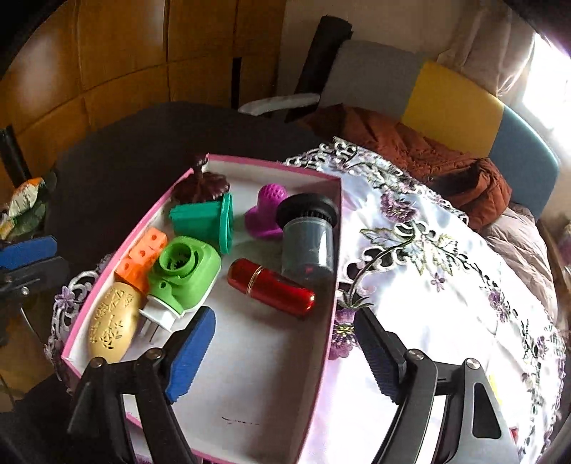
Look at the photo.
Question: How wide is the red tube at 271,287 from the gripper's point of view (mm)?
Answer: about 25 millimetres

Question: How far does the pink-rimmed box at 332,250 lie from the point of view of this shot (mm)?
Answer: about 173 millimetres

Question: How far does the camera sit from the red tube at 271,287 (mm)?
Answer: about 158 millimetres

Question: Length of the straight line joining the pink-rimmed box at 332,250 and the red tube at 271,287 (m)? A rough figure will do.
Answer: about 0.06 metres

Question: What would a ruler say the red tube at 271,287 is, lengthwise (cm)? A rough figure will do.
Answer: about 7 centimetres

